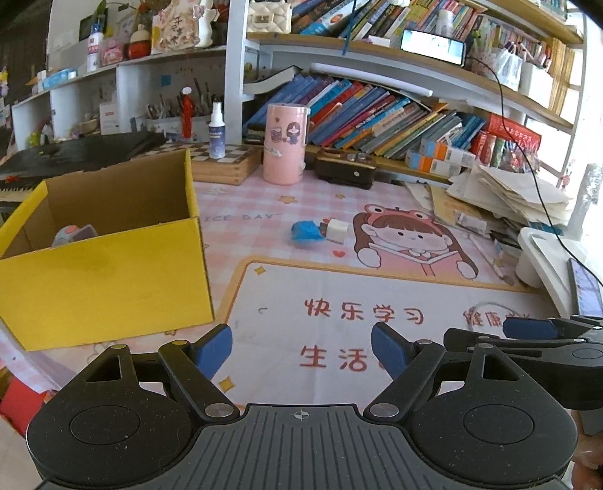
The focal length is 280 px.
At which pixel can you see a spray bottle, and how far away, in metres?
[217,132], 0.495 metres

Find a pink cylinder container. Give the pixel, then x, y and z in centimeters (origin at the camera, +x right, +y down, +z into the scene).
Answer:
(285, 145), at (-3.4, -21.9, 50.9)

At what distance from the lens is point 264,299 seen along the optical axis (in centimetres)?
30.0

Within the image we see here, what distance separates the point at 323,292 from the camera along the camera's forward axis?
1.042 feet

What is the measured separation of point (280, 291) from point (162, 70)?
3.228 ft

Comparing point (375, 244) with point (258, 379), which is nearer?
point (258, 379)

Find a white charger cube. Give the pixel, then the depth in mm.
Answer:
(336,230), 393 mm

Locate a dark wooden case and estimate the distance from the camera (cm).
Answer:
(345, 168), 56.8 cm

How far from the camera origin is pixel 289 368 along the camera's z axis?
235 millimetres

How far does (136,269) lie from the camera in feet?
0.639

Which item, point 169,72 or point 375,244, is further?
point 169,72

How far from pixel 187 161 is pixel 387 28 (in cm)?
58.8

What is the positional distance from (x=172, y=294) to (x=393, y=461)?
22.4 centimetres

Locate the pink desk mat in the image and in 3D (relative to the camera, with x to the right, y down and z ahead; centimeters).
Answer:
(339, 302), at (4.0, 4.7, 30.8)

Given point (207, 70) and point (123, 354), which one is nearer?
point (123, 354)

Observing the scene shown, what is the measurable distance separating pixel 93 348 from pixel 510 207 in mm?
744

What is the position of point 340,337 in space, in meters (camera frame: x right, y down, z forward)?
(0.037, 0.076, 0.269)

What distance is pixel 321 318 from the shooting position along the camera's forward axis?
0.286 metres

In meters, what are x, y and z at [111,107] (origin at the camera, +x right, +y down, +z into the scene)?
(-0.633, -0.503, 0.666)

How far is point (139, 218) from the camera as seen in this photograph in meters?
0.366

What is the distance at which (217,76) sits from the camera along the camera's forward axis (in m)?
0.763

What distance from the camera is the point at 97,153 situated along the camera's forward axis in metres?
0.584

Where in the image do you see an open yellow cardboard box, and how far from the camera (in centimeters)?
(109,279), 18.8 centimeters
